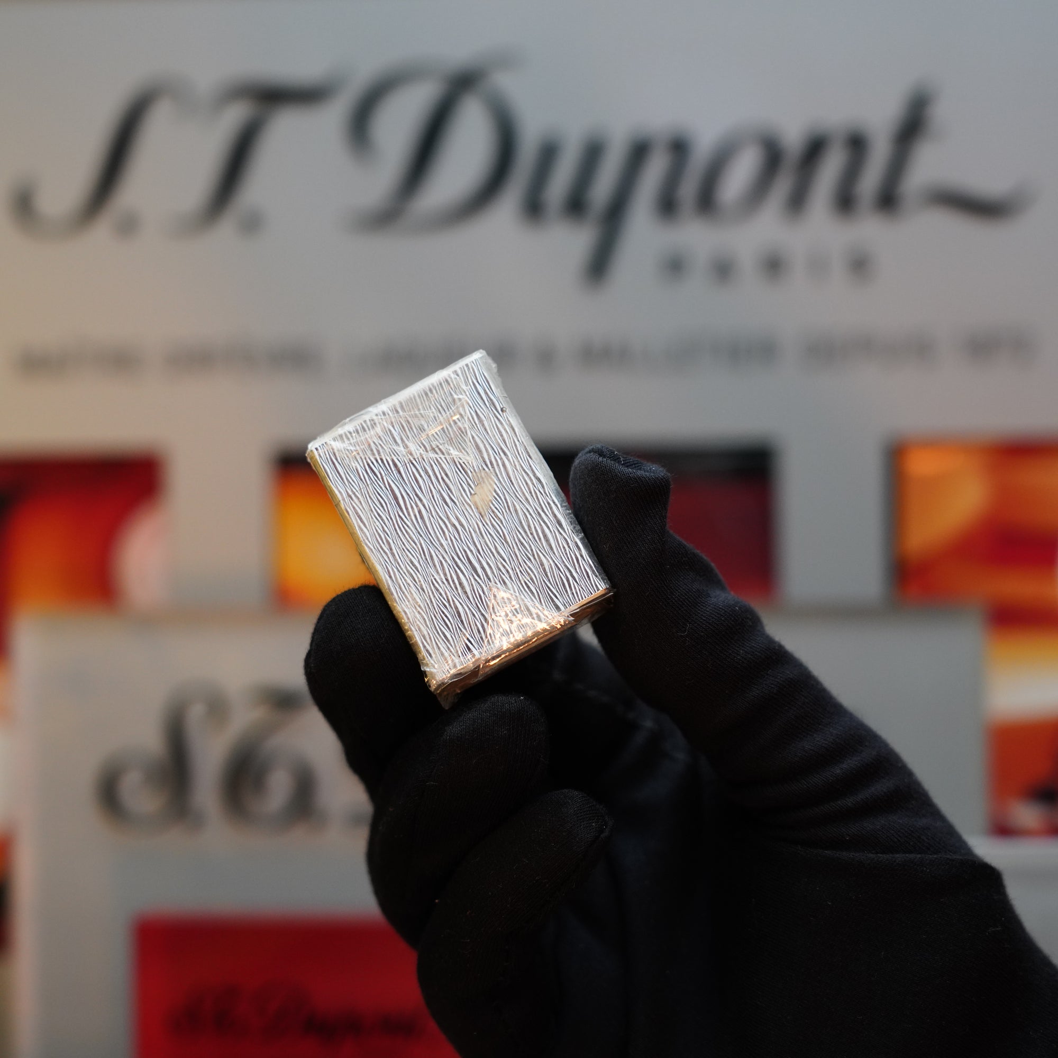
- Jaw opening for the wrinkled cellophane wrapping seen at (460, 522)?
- 3.5 cm.
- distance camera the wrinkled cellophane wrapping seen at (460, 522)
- 22.4 cm.
